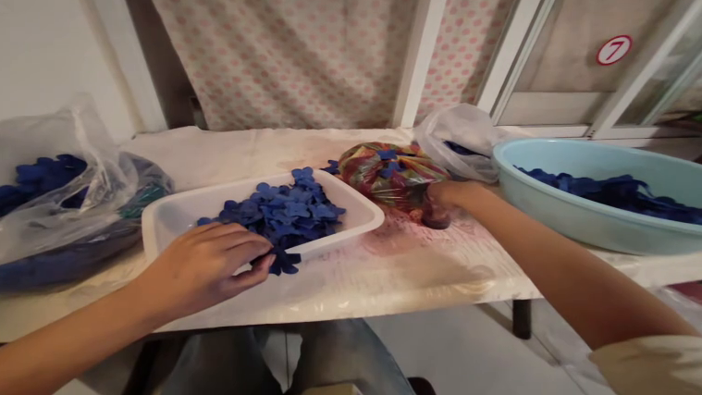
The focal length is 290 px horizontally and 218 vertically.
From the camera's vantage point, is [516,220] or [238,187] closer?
[516,220]

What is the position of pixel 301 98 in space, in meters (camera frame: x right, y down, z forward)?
(-0.163, -0.431, 0.889)

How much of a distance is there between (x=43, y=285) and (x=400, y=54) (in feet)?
3.33

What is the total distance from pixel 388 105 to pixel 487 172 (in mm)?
542

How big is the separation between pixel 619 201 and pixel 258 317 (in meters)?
0.58

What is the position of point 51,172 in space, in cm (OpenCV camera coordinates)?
(-48.5, -5.2, 42.3)

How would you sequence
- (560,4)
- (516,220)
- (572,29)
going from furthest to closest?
(572,29) → (560,4) → (516,220)

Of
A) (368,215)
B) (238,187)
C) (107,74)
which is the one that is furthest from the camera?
(107,74)

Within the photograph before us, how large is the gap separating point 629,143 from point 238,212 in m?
1.58

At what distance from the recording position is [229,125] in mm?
953

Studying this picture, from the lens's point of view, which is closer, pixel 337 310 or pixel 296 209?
pixel 337 310

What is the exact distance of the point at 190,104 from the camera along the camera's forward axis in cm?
81.7

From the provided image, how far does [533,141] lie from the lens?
1.824ft

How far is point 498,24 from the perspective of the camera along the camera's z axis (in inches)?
33.00

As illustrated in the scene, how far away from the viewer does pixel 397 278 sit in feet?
1.29

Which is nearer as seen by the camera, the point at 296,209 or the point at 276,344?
the point at 296,209

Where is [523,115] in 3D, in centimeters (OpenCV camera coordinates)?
(118.6, -76.7, 204.1)

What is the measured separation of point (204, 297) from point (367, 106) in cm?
90.7

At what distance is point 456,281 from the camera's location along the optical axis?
402 mm

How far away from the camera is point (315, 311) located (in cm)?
34.7

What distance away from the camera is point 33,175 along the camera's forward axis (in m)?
0.41

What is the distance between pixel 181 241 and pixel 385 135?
75.5cm

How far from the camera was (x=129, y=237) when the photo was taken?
36.0 centimetres
